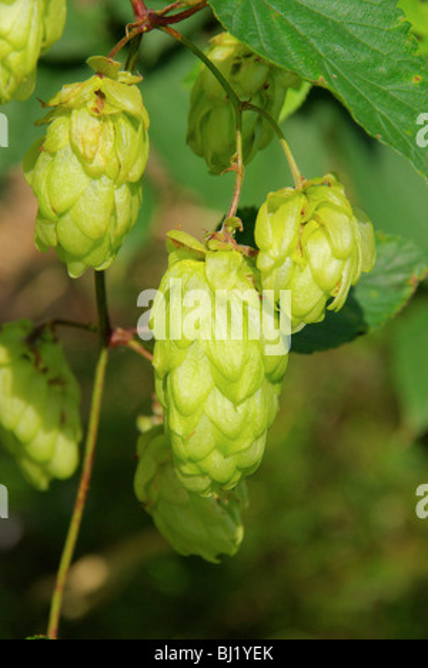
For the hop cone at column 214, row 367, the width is 1.9 centimeters.
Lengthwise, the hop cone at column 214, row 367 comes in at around 3.6 centimeters.
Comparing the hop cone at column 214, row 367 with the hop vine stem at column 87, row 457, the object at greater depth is the hop vine stem.
